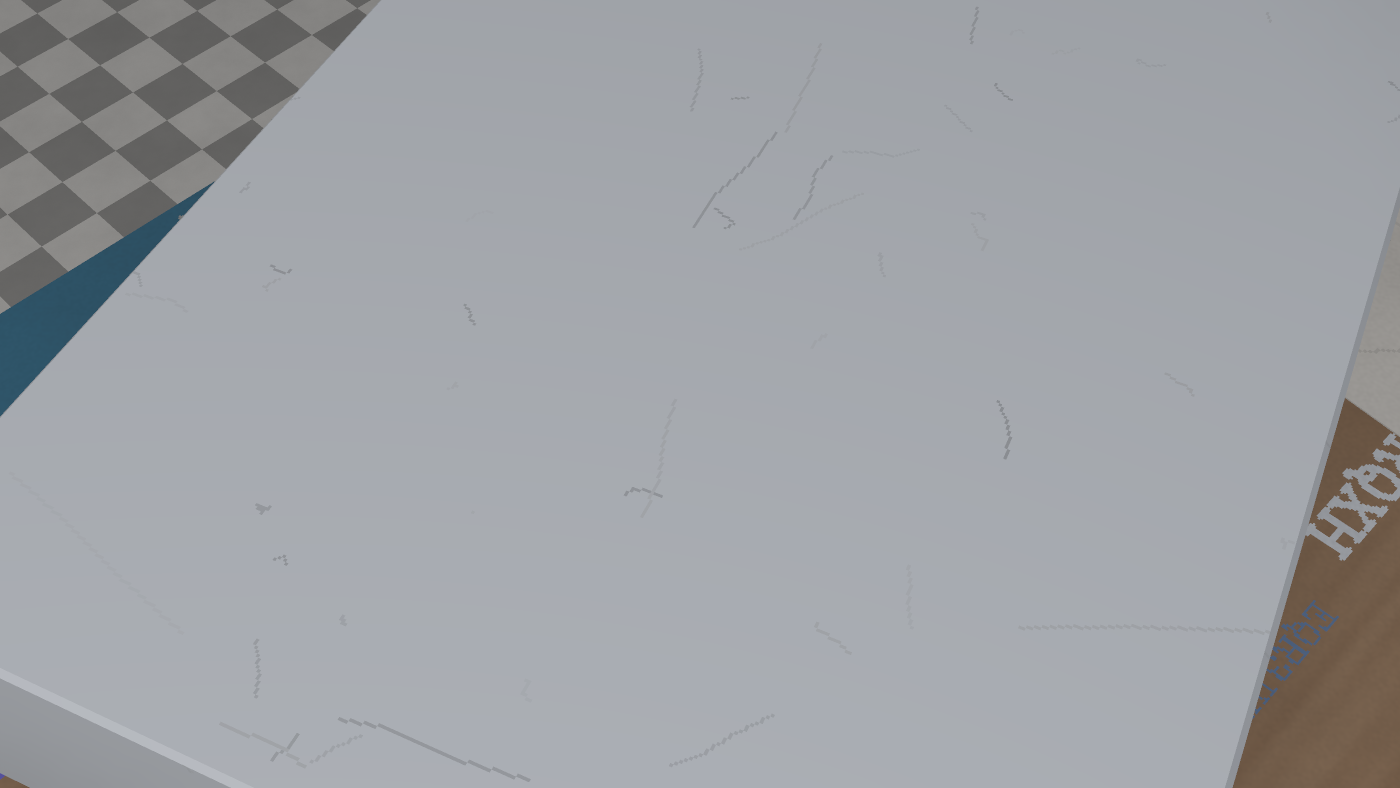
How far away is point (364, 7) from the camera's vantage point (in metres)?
1.57

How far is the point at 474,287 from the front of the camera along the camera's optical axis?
213 millimetres

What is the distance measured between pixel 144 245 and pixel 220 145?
48.91 inches

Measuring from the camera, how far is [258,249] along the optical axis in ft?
0.71

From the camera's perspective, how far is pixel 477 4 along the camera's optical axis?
249 mm

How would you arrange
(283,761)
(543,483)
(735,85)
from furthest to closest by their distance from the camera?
(735,85), (543,483), (283,761)

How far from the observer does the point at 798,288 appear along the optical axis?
0.21 meters

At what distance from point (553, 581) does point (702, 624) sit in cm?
1.8

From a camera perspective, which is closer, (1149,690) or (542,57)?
(1149,690)

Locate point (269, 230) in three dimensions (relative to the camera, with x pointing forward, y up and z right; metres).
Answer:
(0.220, 0.022, -0.058)

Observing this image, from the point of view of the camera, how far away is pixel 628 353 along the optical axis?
206 millimetres

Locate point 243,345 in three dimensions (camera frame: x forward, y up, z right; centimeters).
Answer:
(20.8, 0.6, -5.8)

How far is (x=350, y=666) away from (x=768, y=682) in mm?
46

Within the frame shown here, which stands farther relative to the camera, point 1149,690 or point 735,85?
point 735,85

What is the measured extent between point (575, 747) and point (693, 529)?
3.0cm

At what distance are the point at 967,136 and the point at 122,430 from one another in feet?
0.39

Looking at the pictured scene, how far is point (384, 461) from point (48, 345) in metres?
0.10

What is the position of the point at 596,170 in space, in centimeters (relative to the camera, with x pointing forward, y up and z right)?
(22.7, 3.1, -1.4)

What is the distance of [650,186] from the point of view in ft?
0.74

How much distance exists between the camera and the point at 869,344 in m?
0.21

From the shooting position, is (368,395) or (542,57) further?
(542,57)

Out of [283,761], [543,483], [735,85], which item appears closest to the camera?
[283,761]

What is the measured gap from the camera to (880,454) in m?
0.20
